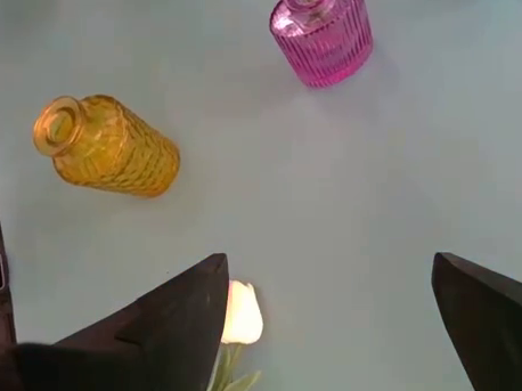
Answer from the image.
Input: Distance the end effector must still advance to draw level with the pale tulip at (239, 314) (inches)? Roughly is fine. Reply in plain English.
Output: Estimated 5 inches.
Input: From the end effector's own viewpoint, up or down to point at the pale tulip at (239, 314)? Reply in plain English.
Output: Down, in the camera frame.
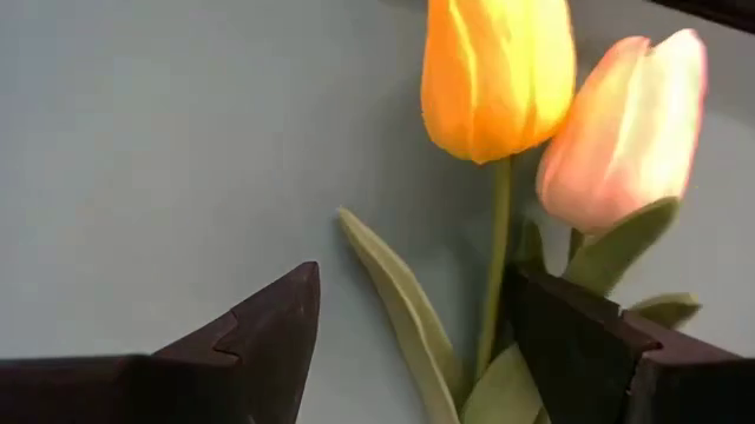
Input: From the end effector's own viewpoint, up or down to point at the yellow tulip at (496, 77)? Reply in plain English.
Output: Up, in the camera frame.
